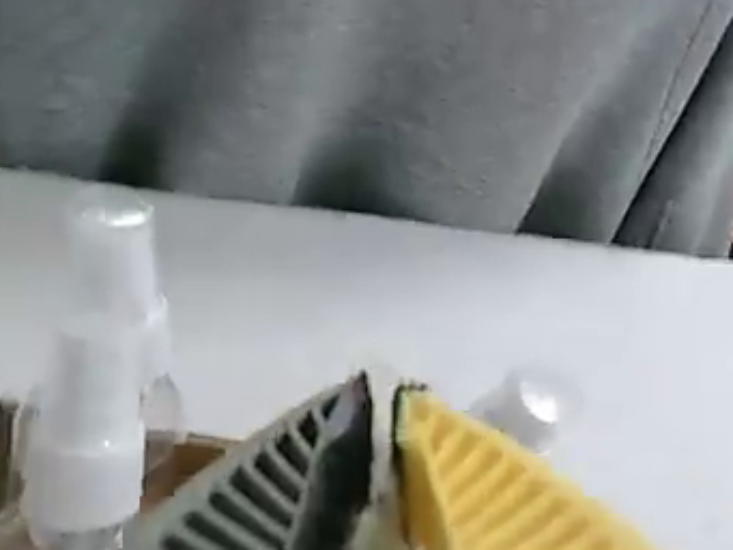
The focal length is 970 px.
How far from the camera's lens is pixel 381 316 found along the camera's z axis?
1.449 feet

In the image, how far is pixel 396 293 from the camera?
456mm

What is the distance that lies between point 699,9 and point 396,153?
0.546ft

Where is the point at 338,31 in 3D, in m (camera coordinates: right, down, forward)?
(-0.013, -0.115, 0.453)

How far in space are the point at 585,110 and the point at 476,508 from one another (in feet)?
1.343

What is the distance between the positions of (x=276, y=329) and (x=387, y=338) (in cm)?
5.0

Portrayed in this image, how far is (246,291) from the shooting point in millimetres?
434

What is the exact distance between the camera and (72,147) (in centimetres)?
47.1

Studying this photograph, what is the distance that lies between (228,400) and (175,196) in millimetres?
123

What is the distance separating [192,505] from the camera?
103mm

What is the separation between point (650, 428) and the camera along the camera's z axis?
42.7 cm

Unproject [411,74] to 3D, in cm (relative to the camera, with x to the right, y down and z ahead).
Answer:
(2.2, -9.9, 47.2)

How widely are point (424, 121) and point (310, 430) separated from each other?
15.13 inches

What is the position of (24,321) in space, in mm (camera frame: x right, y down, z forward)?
(-132, 17, 395)

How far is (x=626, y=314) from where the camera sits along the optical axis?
48.0 cm

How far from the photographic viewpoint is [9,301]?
1.311 ft

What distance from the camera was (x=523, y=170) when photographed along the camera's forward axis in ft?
1.680

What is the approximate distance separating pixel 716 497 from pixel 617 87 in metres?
0.203
